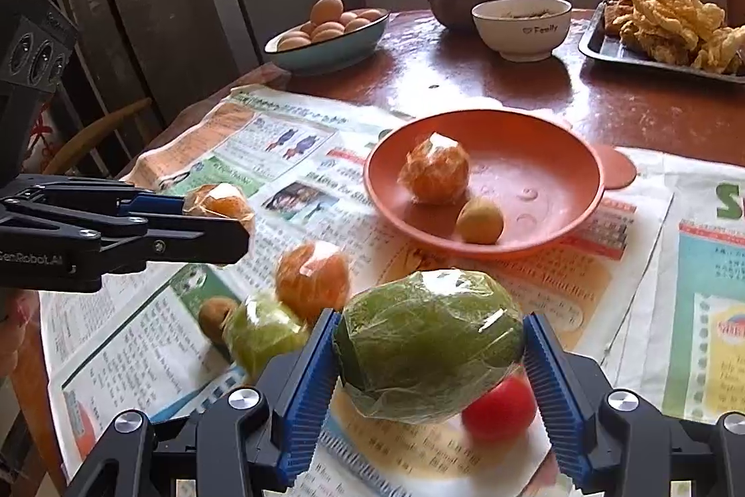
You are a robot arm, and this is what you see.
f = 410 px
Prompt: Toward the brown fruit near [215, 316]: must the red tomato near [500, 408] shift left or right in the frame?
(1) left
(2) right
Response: 1

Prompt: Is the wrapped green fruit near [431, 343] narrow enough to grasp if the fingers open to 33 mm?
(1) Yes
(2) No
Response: 2

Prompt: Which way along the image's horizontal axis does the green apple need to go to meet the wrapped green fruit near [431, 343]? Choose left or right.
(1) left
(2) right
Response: 2

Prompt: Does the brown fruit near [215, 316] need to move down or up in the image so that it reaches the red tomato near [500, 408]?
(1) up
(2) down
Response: 2

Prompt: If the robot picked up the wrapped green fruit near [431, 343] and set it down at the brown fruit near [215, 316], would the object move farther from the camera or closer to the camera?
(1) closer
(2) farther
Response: 2

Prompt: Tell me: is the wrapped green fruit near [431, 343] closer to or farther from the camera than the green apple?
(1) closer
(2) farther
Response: 1

